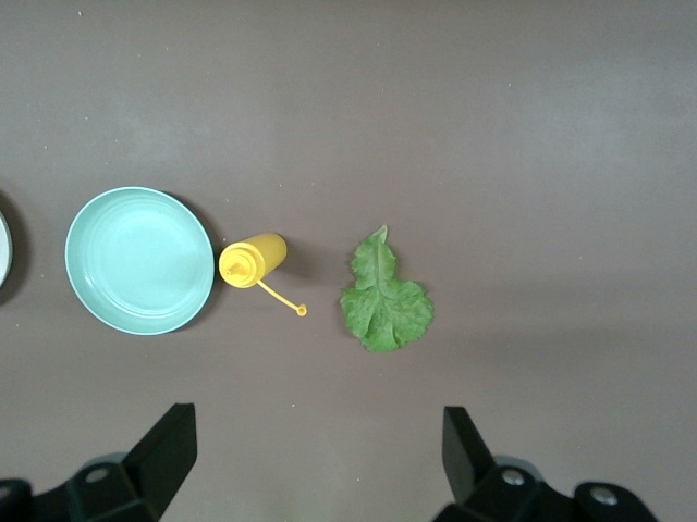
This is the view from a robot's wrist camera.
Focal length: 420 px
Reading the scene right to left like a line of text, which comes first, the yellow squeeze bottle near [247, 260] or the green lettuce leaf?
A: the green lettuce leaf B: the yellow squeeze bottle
A

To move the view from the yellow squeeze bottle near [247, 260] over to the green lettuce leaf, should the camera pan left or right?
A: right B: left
A

